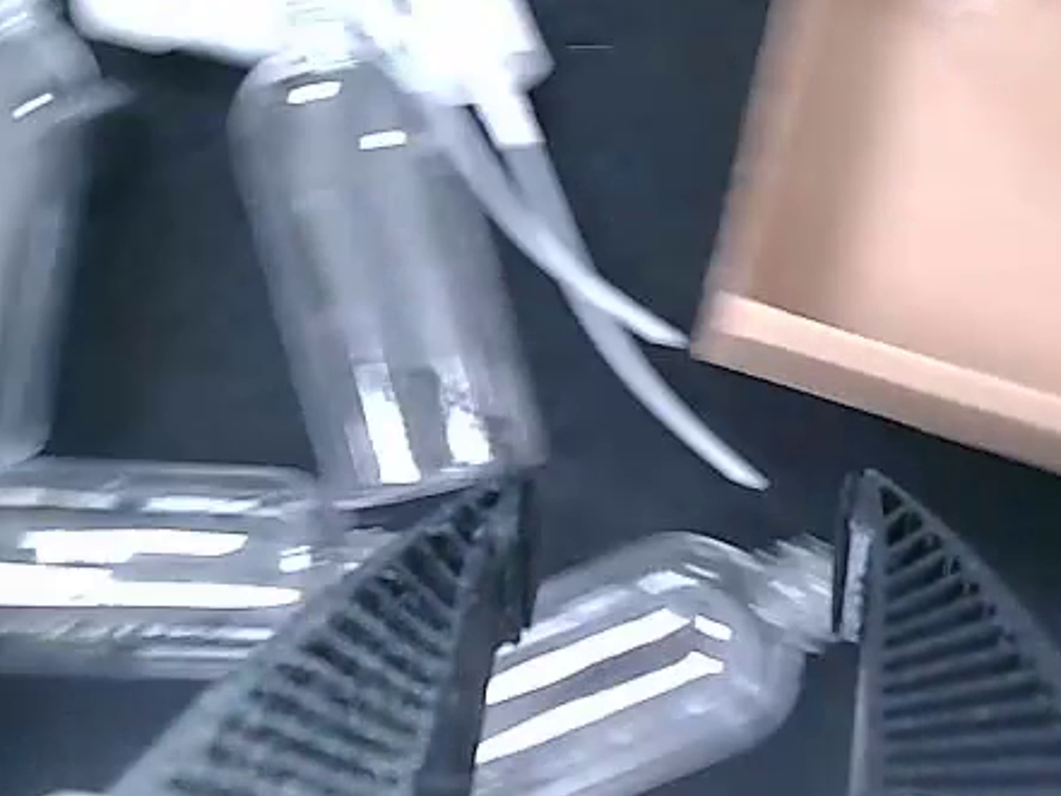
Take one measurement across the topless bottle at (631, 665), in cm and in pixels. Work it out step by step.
Physical span ~ 4.8 cm
Edges: (591, 561), (676, 778)
Span in pixels = sqrt((676 - 591)**2 + (778 - 561)**2) = 233 px
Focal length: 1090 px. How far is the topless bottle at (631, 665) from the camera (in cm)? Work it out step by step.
Distance = focal length * physical span / span in pixels = 1090 * 4.8 / 233 = 22.5 cm
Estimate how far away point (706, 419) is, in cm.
23.9
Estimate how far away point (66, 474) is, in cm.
23.0
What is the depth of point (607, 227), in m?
0.242
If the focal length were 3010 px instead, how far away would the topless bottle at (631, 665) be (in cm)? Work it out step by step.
Distance = focal length * physical span / span in pixels = 3010 * 4.8 / 233 = 62.0 cm
